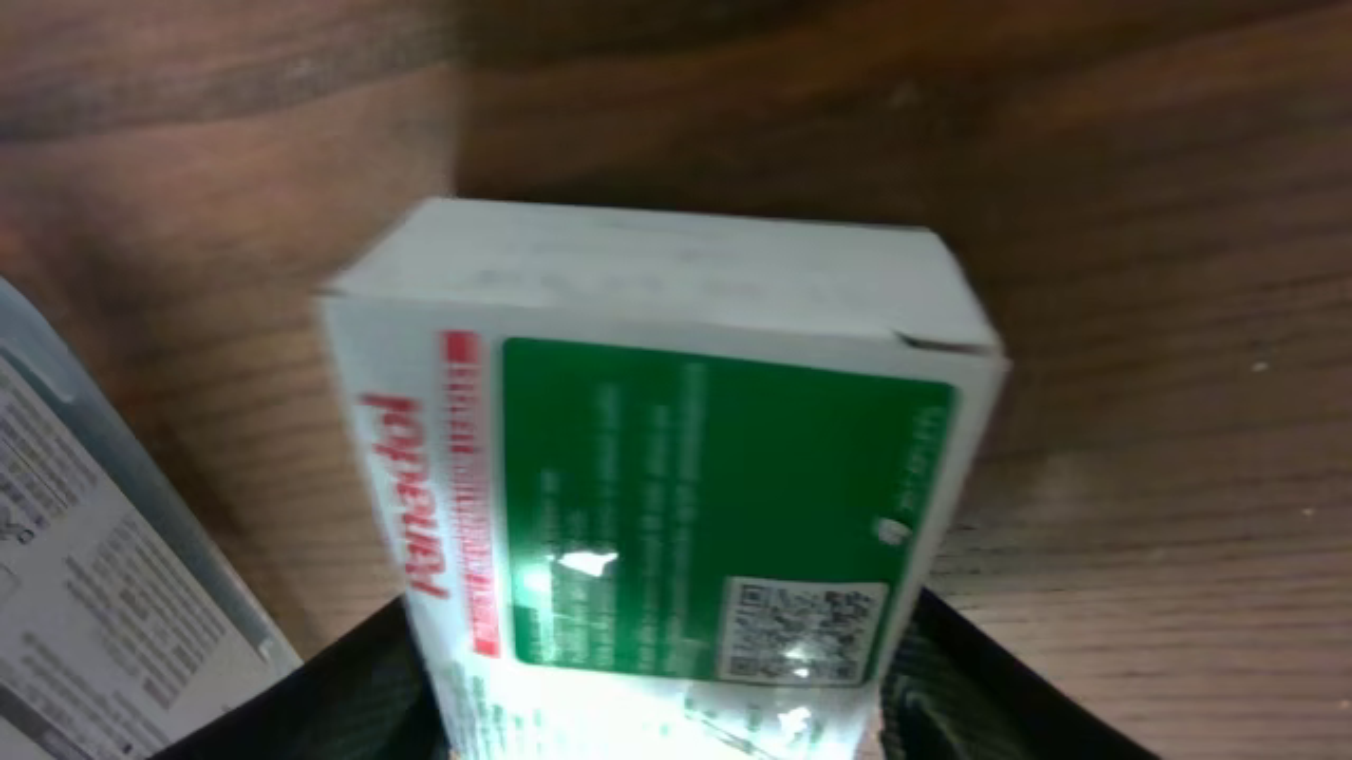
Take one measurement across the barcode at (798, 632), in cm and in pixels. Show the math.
Actual span ≈ 1.4 cm
Edges: (722, 629), (876, 636)
Span in the image = √((876 - 722)² + (636 - 629)²) = 154 px
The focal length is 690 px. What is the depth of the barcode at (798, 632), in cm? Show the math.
Depth = focal length · actual span / span in the image = 690 · 1.4 / 154 = 6.3 cm
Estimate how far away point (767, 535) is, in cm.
5.8
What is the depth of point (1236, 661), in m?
0.092
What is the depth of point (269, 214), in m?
0.074
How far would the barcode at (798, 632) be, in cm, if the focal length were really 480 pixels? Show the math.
Depth = focal length · actual span / span in the image = 480 · 1.4 / 154 = 4.4 cm
